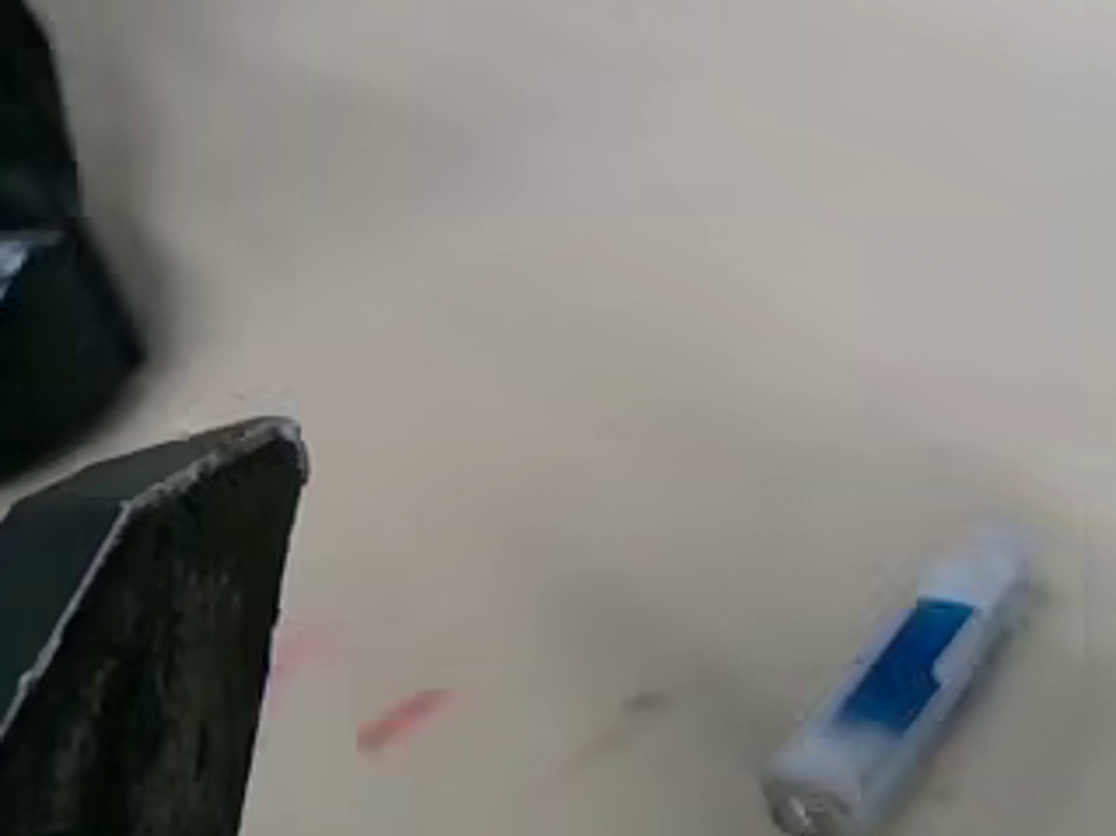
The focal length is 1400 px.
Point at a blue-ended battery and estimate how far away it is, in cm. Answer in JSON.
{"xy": [865, 743], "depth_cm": 16.9}
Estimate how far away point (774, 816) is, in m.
0.167
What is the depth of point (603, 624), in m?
0.191
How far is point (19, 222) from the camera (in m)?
0.219
